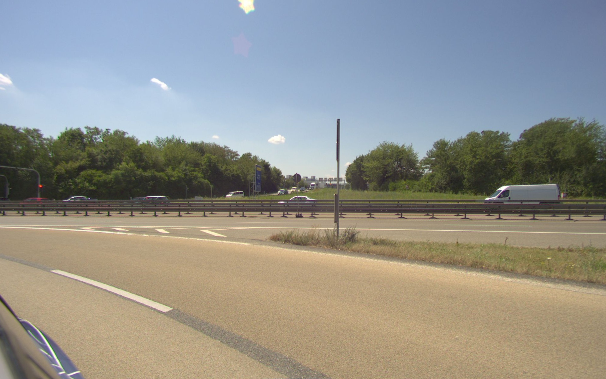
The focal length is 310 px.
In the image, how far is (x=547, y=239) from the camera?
381 inches

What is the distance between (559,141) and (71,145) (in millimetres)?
101966

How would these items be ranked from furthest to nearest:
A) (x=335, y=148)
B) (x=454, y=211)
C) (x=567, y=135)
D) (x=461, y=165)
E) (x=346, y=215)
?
(x=461, y=165)
(x=567, y=135)
(x=346, y=215)
(x=454, y=211)
(x=335, y=148)

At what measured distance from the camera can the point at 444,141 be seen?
68.1 m

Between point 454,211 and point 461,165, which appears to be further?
point 461,165

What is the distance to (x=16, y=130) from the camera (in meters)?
62.7

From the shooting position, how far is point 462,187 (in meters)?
65.7

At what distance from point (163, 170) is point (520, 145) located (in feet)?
258

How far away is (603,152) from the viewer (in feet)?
166

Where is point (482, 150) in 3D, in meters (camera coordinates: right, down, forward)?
(36.14, -7.17, 61.86)

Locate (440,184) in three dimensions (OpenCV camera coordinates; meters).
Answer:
(31.54, -0.84, 69.80)

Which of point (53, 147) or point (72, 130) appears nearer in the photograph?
point (53, 147)

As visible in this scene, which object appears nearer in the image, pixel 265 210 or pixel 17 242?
pixel 17 242

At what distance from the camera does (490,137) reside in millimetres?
66510

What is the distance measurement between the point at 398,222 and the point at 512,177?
5439 centimetres

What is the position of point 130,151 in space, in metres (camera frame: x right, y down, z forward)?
(-39.54, -8.53, 74.40)

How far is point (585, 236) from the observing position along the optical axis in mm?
10526

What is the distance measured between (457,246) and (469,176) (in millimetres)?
66372

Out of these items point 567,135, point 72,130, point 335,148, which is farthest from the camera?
point 72,130

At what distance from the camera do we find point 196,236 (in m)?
10.0

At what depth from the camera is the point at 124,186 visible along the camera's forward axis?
223 feet

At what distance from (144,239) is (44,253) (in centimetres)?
249

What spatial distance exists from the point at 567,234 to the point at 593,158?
198ft
